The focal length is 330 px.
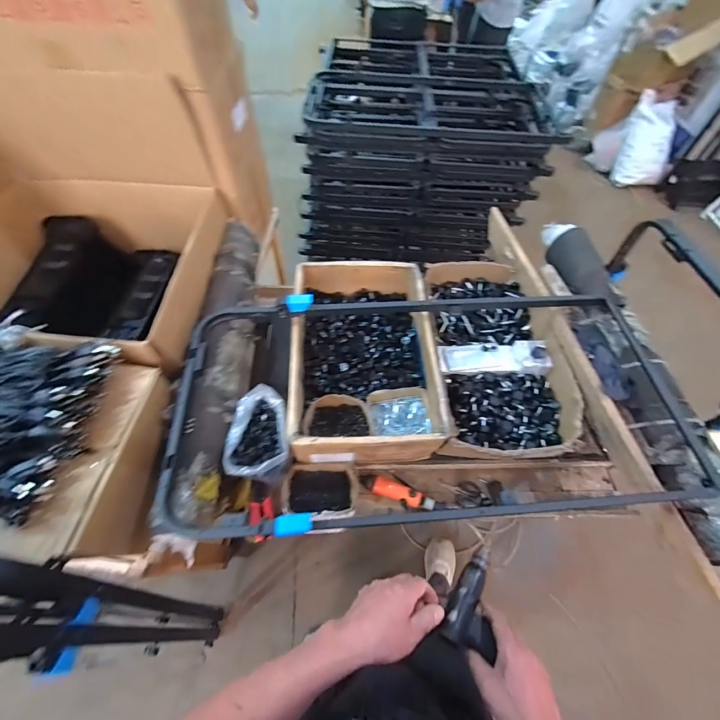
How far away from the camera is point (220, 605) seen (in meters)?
1.173

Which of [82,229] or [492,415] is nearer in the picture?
[492,415]

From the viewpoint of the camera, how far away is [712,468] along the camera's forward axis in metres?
0.621

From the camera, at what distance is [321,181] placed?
58.61 inches

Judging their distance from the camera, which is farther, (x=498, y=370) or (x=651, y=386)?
(x=498, y=370)

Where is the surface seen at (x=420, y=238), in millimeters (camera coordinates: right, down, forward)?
(378, -754, 2026)

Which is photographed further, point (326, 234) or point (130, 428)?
point (326, 234)

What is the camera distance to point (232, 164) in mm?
907

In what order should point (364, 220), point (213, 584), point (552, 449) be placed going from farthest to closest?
point (364, 220), point (213, 584), point (552, 449)

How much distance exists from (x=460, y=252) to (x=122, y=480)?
6.602 feet

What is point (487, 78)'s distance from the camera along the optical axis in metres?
1.751

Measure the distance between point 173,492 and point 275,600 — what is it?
0.925m

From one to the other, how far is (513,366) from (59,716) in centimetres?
184.7

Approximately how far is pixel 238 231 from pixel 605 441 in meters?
1.130

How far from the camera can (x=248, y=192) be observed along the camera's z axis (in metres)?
1.033

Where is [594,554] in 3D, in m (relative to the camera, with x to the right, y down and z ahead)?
(0.930, 0.774, 1.297)

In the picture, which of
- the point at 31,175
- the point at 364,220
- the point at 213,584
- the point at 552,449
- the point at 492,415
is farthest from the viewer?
the point at 364,220

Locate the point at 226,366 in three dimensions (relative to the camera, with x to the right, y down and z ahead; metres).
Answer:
(-0.310, 0.016, 0.760)

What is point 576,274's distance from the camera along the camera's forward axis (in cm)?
98.0

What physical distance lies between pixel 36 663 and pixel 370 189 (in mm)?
1743

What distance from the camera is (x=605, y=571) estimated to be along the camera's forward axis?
1306mm

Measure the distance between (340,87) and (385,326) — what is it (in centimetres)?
131.1

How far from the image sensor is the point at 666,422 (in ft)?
2.316
